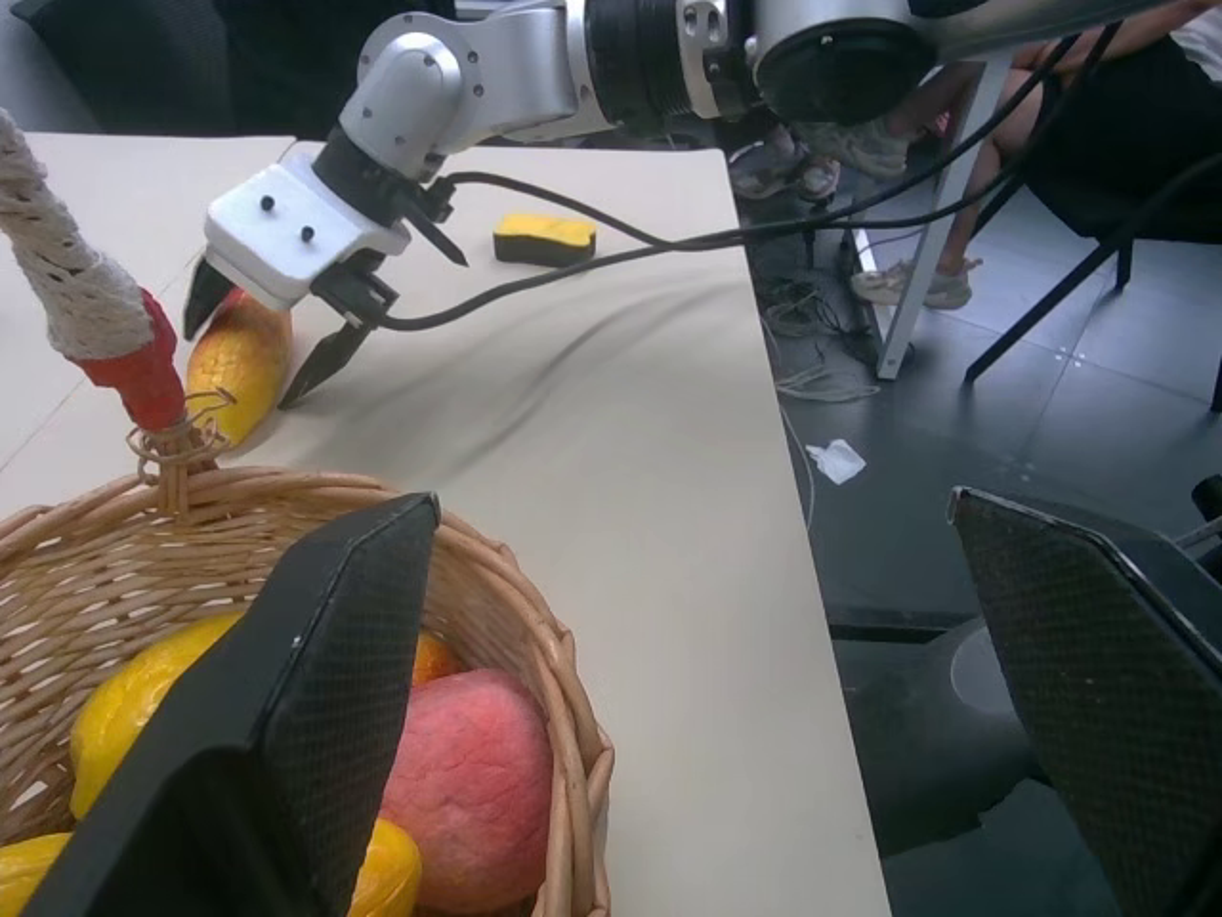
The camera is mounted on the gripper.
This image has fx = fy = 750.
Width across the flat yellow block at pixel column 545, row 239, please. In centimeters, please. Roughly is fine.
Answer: 3
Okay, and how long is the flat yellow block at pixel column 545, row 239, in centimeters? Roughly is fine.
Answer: 7
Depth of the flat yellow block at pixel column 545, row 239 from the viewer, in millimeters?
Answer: 496
